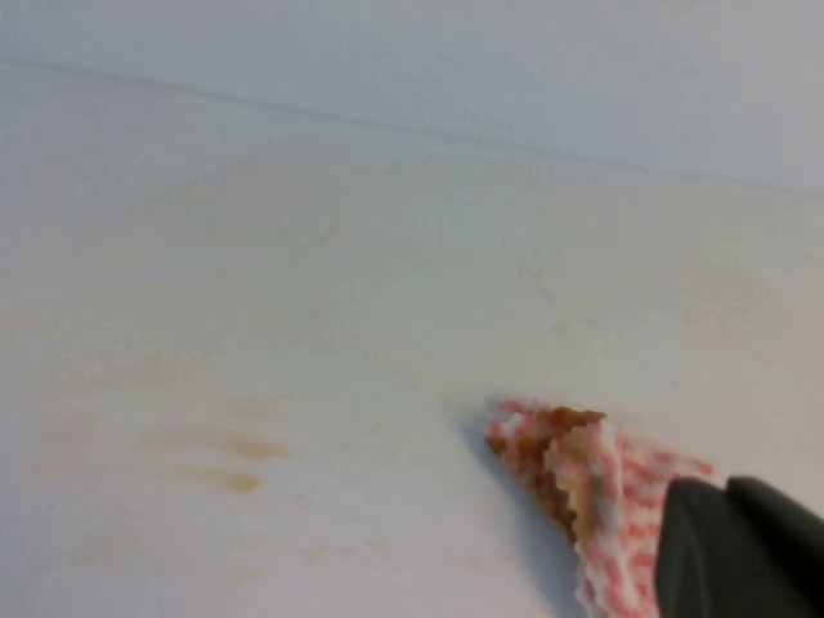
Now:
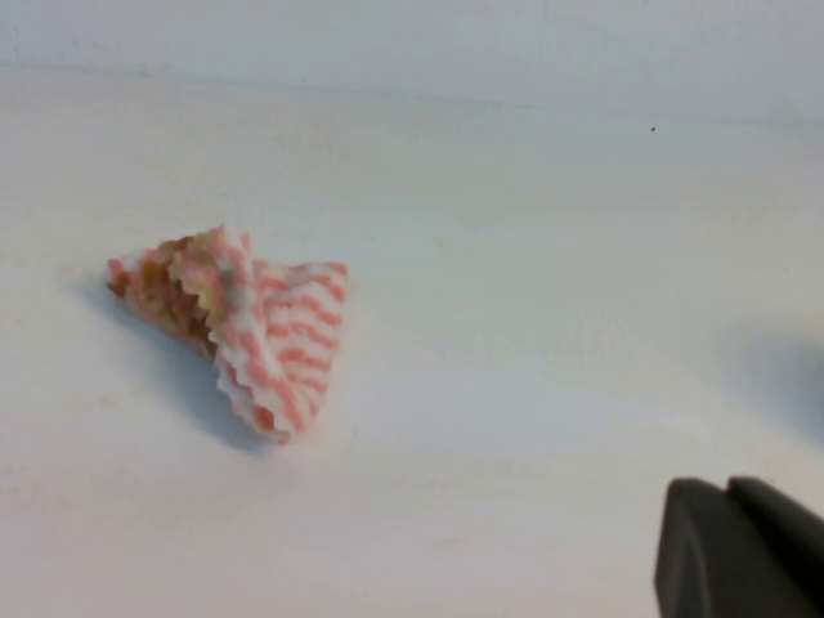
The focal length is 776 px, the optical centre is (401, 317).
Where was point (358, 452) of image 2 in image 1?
out of view
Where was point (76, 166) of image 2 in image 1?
[462, 271]
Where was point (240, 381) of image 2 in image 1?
[597, 602]
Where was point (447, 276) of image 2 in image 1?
[818, 470]
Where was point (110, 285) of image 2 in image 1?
[487, 439]
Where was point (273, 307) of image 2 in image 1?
[633, 503]
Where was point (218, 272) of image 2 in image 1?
[590, 474]
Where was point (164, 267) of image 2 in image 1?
[539, 448]
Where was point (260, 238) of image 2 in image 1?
[623, 384]
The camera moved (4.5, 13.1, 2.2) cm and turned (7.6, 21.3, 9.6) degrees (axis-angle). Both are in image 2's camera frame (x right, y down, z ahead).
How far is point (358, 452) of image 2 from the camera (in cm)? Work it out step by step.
Match in image 1: out of view, so can't triangulate
Depth by eye ≈ 30.8 cm
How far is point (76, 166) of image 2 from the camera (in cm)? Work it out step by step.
Match in image 1: (462, 271)
Lens distortion: small
With the camera's turn undone = (462, 271) rotated by (-7.6, -21.3, -9.6) degrees = (167, 390)
Disparity in y = 390 - 166 = 224 px
Pixels from centre = 390 - 317 = 73 px
Depth = (focal length × move down - pixels from centre × move ahead) / disparity = (776 × 13.1 - 73 × 2.2) / 224 = (10165.6 - 160.6) / 224 = 10005 / 224 = 44.7 cm
